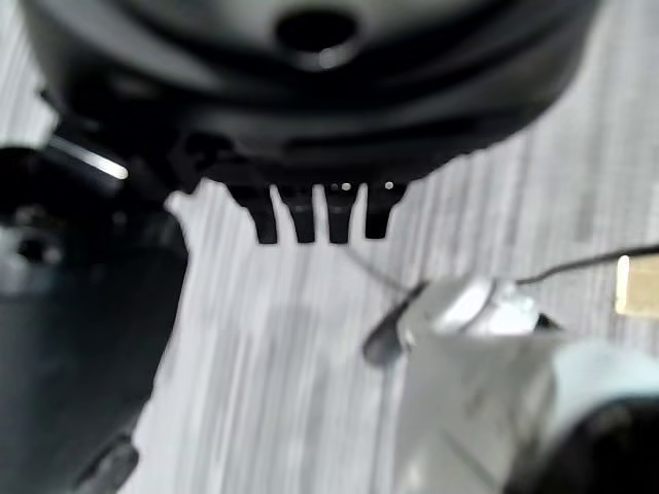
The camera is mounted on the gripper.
Question: In this picture, how far from the camera is pixel [535, 343]? No need to be exact. Tell me briefly.
Answer: Roughly 0.14 m from the viewpoint.

Question: In this picture, how far from the camera is pixel [365, 377]? No need to be exact. Tell me briefly.
Answer: Roughly 0.56 m from the viewpoint.

Question: In this picture, how far from the camera is pixel [210, 398]? No need to be exact. Tell me briefly.
Answer: Roughly 0.60 m from the viewpoint.

Question: In this picture, how far from the camera is pixel [573, 159]? No need to be exact. Tell me briefly.
Answer: Roughly 0.55 m from the viewpoint.

Question: In this picture, how far from the camera is pixel [247, 294]? No need to be exact. Tell me briefly.
Answer: Roughly 0.59 m from the viewpoint.

